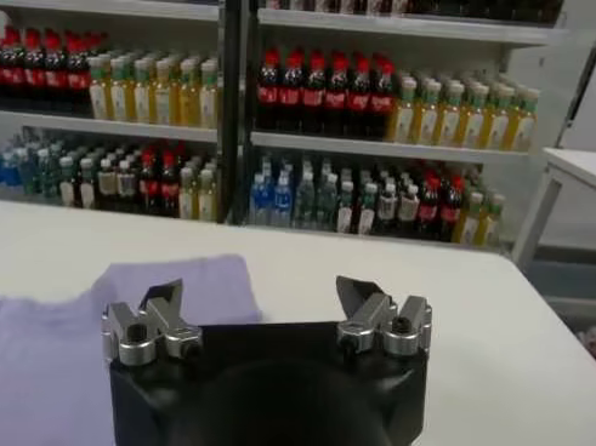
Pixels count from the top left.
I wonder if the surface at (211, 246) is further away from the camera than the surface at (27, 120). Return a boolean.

false

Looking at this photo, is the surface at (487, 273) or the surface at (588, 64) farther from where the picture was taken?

the surface at (588, 64)

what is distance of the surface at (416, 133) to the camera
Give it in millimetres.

1311 mm

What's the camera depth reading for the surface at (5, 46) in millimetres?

1197 mm

